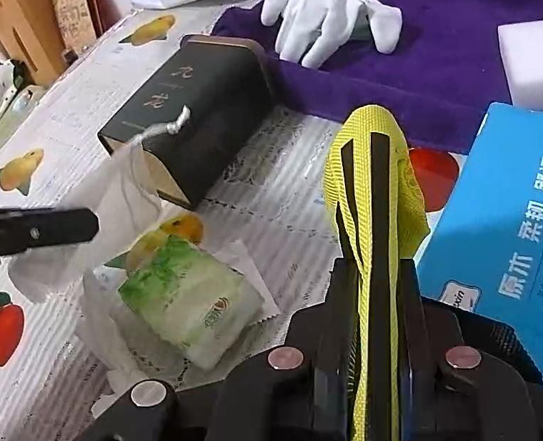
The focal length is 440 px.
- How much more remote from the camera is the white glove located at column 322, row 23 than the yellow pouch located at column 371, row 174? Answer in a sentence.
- The white glove located at column 322, row 23 is farther from the camera than the yellow pouch located at column 371, row 174 by 0.229 m.
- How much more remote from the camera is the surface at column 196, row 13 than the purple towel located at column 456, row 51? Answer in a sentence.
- The surface at column 196, row 13 is farther from the camera than the purple towel located at column 456, row 51 by 0.179 m.
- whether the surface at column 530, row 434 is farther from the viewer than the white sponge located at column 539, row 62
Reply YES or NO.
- NO
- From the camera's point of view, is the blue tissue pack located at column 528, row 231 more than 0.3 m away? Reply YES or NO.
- NO
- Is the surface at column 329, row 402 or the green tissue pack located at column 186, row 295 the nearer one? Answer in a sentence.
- In the depth comparison of the surface at column 329, row 402 and the green tissue pack located at column 186, row 295, the closer one is the surface at column 329, row 402.
